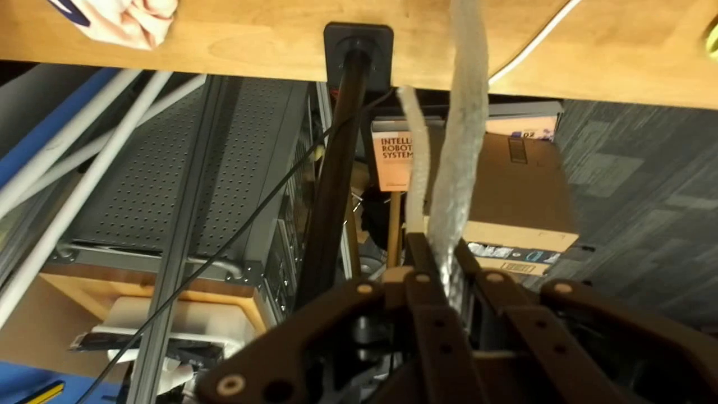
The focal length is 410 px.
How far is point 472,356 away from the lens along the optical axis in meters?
0.087

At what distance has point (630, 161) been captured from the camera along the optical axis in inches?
68.48

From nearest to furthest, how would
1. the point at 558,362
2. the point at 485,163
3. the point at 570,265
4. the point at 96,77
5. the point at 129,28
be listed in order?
the point at 558,362
the point at 129,28
the point at 485,163
the point at 96,77
the point at 570,265

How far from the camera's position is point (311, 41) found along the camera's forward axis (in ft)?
1.522

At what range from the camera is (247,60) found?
0.496 meters

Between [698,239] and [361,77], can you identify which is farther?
[698,239]

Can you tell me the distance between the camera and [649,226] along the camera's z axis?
2109 millimetres

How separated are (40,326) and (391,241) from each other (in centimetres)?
106.1

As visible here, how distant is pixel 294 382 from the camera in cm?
8.7

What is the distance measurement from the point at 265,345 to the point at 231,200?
103.5 centimetres

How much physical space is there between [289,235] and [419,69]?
0.916 m

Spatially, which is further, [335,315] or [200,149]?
[200,149]

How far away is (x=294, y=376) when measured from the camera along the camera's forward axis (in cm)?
8.9

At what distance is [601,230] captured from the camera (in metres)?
2.179

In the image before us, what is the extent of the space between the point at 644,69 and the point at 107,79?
119.5 cm

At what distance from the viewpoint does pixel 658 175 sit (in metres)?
1.793

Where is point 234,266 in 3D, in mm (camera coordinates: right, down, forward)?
(-290, 142, 946)

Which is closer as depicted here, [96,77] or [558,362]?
[558,362]

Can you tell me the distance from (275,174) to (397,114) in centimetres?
37.3

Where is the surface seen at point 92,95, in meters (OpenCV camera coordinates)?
(-0.716, -0.292, 1.100)

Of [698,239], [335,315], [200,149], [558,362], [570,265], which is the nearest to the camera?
[558,362]

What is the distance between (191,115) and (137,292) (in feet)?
1.846

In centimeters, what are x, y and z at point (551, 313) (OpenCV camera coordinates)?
(4.7, 2.7, 10.2)
